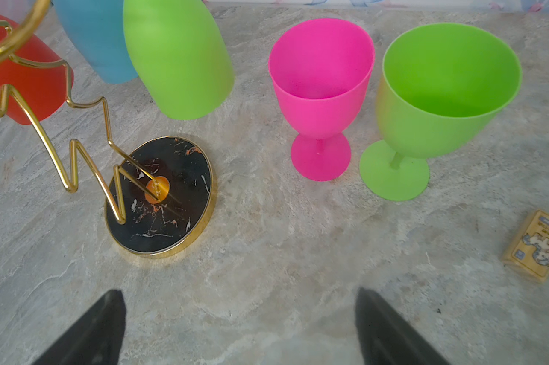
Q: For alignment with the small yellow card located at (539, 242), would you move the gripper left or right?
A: Right.
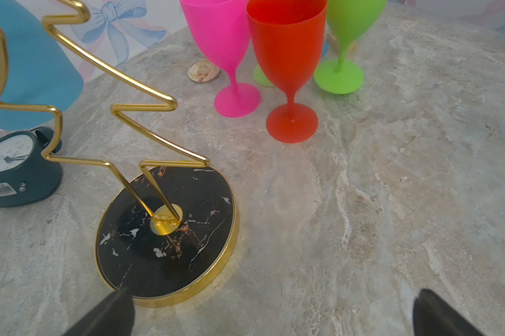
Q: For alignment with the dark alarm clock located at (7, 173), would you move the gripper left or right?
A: Left.
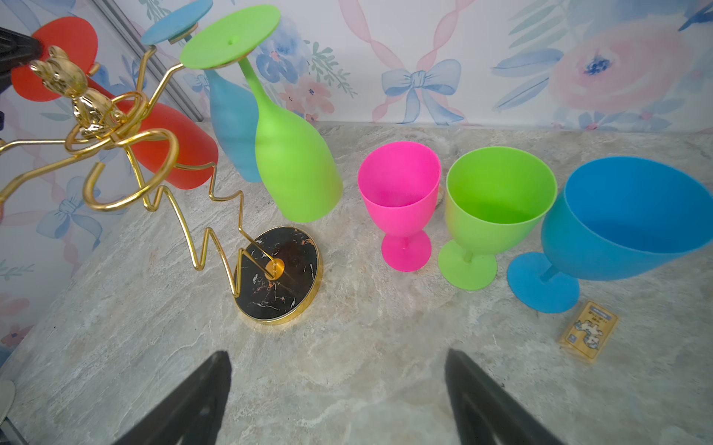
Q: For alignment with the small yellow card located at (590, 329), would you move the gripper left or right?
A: Right.
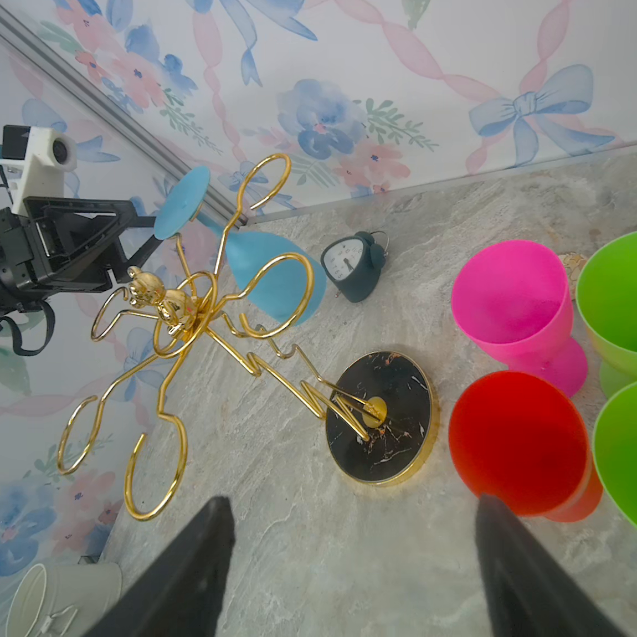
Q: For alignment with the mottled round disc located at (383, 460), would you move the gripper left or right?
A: Right.
